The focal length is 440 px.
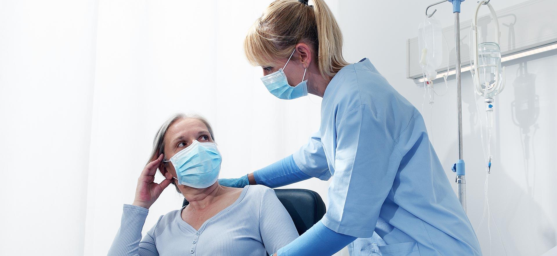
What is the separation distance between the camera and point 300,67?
116 cm

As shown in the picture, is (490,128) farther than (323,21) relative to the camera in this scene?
Yes

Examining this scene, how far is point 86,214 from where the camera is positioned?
167cm

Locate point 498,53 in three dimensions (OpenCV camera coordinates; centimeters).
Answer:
(91, -31, 181)

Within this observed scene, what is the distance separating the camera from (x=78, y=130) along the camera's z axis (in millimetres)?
1632

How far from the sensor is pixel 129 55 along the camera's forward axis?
1.84 m

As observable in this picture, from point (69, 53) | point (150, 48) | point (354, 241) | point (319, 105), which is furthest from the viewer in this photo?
point (319, 105)

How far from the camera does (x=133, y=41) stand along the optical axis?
1.86 meters

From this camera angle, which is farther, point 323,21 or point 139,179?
point 139,179

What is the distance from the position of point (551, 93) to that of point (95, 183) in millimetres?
1834

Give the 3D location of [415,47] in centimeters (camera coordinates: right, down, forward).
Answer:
(68, -40, 216)

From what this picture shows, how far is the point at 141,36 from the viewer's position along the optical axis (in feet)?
6.24

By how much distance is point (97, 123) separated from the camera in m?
1.73

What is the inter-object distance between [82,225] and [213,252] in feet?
1.96

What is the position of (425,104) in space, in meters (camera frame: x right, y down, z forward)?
(0.73, -0.12, 2.18)

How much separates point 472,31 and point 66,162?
1.77 m

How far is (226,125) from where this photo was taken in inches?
87.5

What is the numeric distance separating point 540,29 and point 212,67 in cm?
144

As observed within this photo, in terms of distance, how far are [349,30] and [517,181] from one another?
49.3 inches

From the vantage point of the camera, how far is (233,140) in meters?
2.24

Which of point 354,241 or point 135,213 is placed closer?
point 354,241

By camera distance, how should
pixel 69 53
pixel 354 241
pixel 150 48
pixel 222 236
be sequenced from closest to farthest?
pixel 354 241
pixel 222 236
pixel 69 53
pixel 150 48

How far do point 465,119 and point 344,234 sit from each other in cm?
136
